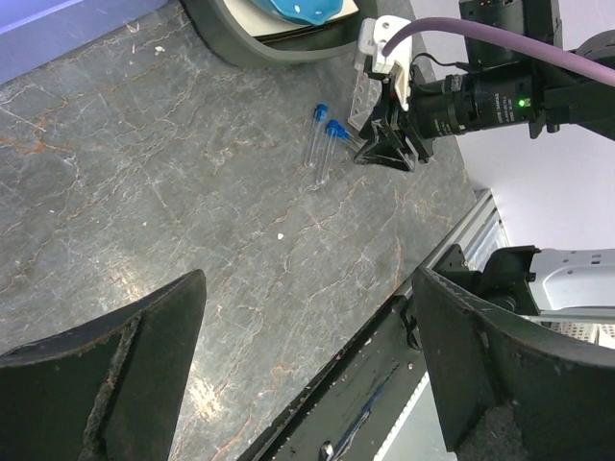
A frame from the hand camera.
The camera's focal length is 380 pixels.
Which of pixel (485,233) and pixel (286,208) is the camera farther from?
pixel (485,233)
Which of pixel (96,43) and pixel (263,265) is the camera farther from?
pixel (263,265)
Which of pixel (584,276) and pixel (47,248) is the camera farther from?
pixel (584,276)
